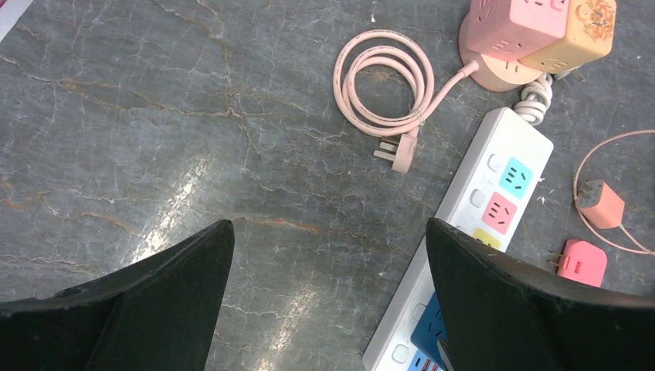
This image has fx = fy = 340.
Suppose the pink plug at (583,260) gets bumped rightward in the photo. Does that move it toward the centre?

No

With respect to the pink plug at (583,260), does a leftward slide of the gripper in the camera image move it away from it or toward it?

Away from it

